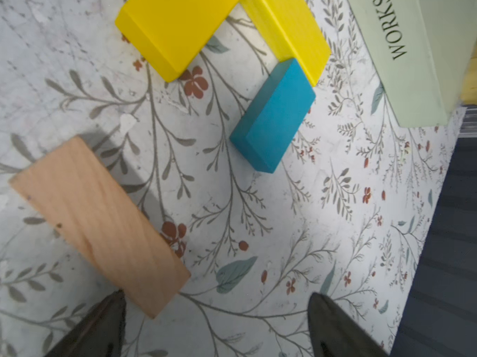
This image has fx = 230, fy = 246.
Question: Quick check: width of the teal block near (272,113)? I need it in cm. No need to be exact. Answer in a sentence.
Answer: A gripper closing on the teal block near (272,113) needs an opening of about 3 centimetres.

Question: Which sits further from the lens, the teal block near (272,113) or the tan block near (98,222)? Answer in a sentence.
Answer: Between the tan block near (98,222) and the teal block near (272,113), the one lying at greater depth is the teal block.

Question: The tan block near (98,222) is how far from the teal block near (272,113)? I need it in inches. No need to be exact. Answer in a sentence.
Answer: The teal block near (272,113) and the tan block near (98,222) sit about 4 inches from each other.

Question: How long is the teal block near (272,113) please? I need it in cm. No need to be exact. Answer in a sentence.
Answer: The maximum extent of the teal block near (272,113) is roughly 6 centimetres.

